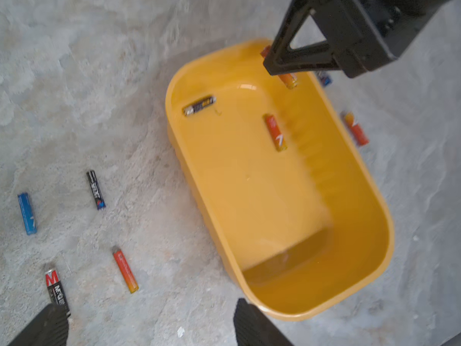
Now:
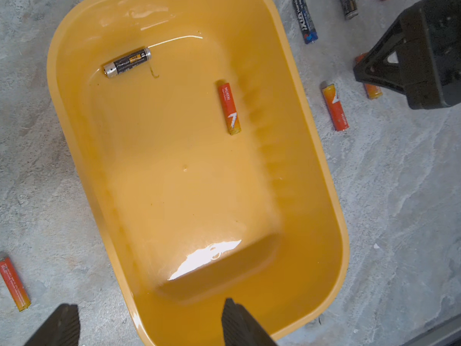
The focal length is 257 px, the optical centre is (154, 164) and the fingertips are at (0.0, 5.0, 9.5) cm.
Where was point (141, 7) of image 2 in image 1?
[211, 69]
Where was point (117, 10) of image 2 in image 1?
[199, 70]
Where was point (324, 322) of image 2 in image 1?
[385, 307]
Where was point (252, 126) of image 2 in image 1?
[295, 143]
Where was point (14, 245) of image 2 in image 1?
[123, 241]
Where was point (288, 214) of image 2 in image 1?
[335, 210]
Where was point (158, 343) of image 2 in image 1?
[267, 304]
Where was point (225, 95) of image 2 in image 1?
[271, 123]
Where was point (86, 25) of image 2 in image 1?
[182, 80]
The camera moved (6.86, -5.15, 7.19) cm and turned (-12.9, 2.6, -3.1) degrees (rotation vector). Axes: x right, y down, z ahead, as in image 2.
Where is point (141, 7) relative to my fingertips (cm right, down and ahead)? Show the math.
Same point in image 1: (211, 69)
Lens distortion: small
With the camera's turn undone = (211, 69) rotated by (12.9, -2.6, 3.1) degrees = (212, 1)
Shift in x = 212 - 141 = 71 px
Pixels from centre = 212 - 154 = 58 px
Depth = (focal length · move right - pixels from centre · move ahead) / shift = (257 · 6.86 - 58 · 7.19) / 71 = (1763.02 - 417.02) / 71 = 1346 / 71 = 19.0 cm
Right of the camera ≈ -1.0 cm
Down from the camera ≈ -10.9 cm
From the fingertips = (right, down, depth) - fingertips = (-1.0, -10.9, 19.0) - (0.0, 5.0, 9.5) = (-1.0, -15.9, 9.5) cm
Would the fingertips close on that exact spot? no
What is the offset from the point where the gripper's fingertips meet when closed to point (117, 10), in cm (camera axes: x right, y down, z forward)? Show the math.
Same point in image 1: (199, 70)
Lens distortion: small
With the camera's turn undone = (199, 70) rotated by (12.9, -2.6, 3.1) degrees = (199, 1)
Shift in x = 199 - 117 = 82 px
Pixels from centre = 199 - 154 = 45 px
Depth = (focal length · move right - pixels from centre · move ahead) / shift = (257 · 6.86 - 45 · 7.19) / 82 = (1763.02 - 323.55) / 82 = 1439.47 / 82 = 17.6 cm
Right of the camera ≈ -2.5 cm
Down from the camera ≈ -9.9 cm
From the fingertips = (right, down, depth) - fingertips = (-2.5, -9.9, 17.6) - (0.0, 5.0, 9.5) = (-2.5, -14.9, 8.1) cm
Would the fingertips close on that exact spot? no
